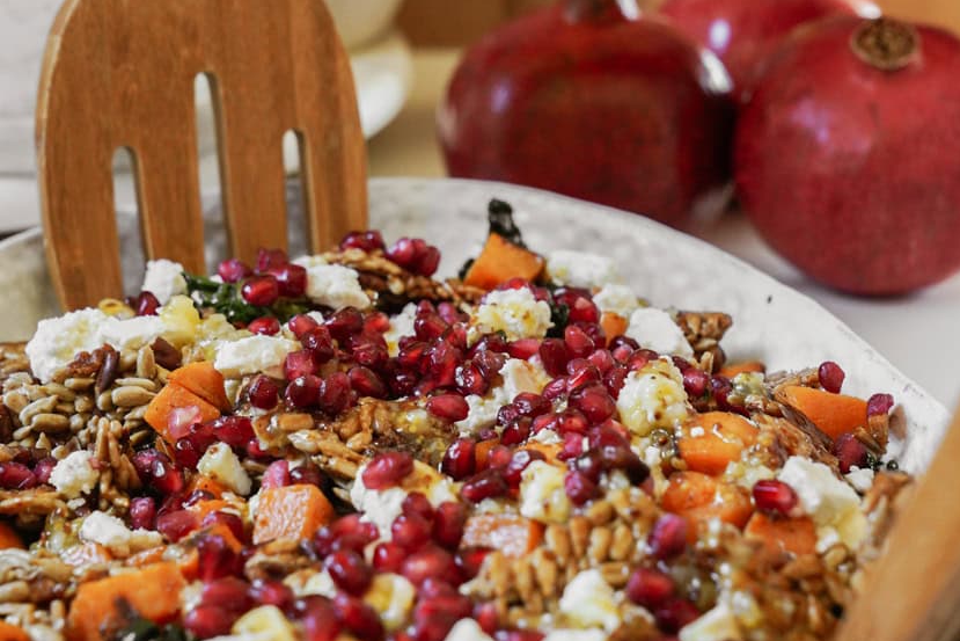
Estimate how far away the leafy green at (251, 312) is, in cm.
58.2
